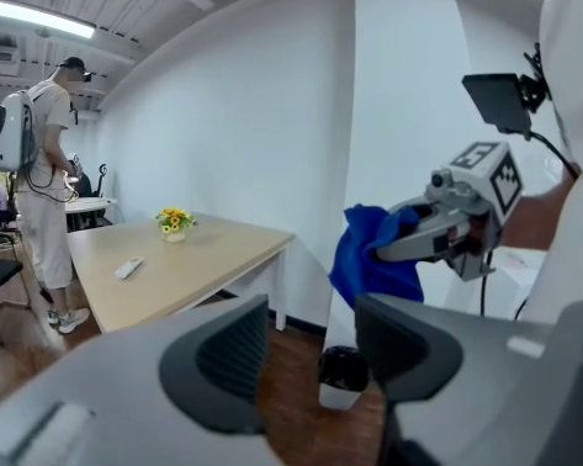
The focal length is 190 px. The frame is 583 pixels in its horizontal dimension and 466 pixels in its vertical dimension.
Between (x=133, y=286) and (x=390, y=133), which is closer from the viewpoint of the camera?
(x=133, y=286)

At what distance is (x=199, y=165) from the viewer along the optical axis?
4.569ft

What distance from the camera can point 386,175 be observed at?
25.51 inches

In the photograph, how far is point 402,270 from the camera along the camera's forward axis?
18.7 cm

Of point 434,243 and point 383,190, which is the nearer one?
point 434,243

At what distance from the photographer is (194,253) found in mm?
772

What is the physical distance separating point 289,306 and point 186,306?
95.3 cm

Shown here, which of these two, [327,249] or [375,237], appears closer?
[375,237]

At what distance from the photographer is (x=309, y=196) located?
3.496 ft

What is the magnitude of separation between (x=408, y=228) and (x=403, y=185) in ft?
1.876

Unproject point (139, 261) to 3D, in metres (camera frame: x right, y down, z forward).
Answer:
(-0.575, 0.127, 0.607)

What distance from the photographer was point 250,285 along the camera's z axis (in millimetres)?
1422

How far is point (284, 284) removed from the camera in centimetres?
124.4

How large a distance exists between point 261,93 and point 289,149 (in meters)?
0.455

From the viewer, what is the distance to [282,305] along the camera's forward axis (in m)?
1.300

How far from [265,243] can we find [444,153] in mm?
894

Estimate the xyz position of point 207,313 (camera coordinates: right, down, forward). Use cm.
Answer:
(-3.5, 3.4, 7.3)

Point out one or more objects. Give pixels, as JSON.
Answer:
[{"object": "backpack", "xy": [12, 133]}, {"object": "remote", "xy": [128, 268]}]
